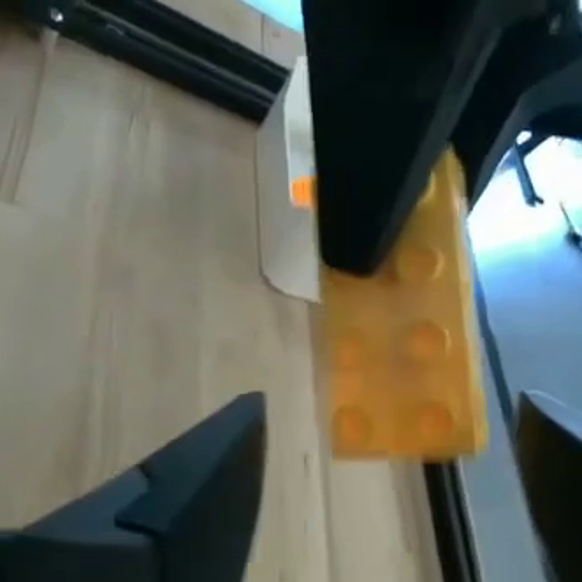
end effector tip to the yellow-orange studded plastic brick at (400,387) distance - 0.007 m
